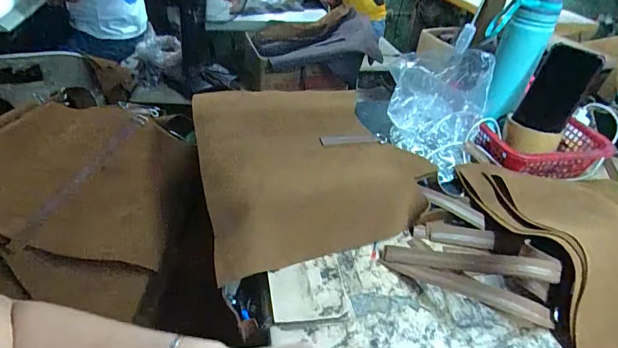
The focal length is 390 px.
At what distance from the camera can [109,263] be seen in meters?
0.553

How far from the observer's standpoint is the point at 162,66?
1.542 m

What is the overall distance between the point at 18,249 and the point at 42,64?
838 mm

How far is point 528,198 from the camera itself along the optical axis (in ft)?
1.799

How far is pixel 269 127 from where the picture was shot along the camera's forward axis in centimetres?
64.5

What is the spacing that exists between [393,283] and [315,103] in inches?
14.52

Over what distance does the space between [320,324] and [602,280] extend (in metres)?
0.319

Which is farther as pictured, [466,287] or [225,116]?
[225,116]

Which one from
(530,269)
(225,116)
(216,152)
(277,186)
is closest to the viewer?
(530,269)

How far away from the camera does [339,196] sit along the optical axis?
53.5 centimetres

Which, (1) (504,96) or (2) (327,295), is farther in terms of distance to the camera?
(1) (504,96)

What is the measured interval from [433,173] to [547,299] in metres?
0.218

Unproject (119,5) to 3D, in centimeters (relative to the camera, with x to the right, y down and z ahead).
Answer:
(-91.1, -80.9, 187.2)

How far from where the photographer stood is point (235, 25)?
1691 mm

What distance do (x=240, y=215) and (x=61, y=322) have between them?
0.227 meters

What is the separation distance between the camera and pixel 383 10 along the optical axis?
2181 millimetres

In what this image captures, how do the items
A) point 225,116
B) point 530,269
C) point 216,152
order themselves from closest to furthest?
point 530,269 < point 216,152 < point 225,116

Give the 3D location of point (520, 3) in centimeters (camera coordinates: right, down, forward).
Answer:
(36.2, -29.3, 67.0)

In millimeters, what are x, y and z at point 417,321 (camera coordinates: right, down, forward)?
(121, 164, 435)

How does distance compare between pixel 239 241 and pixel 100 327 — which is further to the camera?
pixel 239 241

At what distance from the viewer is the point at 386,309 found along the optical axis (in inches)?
17.47

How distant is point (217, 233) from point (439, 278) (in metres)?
0.271

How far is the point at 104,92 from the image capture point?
134.1cm
